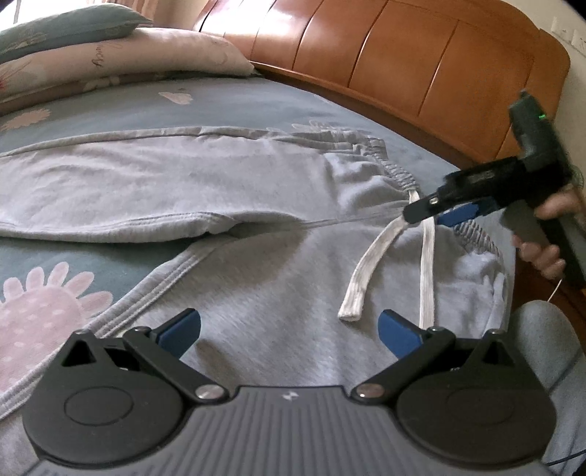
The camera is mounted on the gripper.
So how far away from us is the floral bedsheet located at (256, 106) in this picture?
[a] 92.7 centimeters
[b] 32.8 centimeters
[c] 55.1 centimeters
[c] 55.1 centimeters

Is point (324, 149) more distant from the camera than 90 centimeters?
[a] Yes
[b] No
[b] No

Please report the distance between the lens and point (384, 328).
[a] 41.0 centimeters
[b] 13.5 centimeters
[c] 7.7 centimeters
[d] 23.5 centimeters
[b] 13.5 centimeters

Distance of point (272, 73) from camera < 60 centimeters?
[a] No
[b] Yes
[a] No

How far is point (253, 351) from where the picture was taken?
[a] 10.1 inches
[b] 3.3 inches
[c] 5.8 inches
[c] 5.8 inches

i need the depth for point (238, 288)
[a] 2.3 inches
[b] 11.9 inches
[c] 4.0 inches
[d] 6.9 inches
[d] 6.9 inches

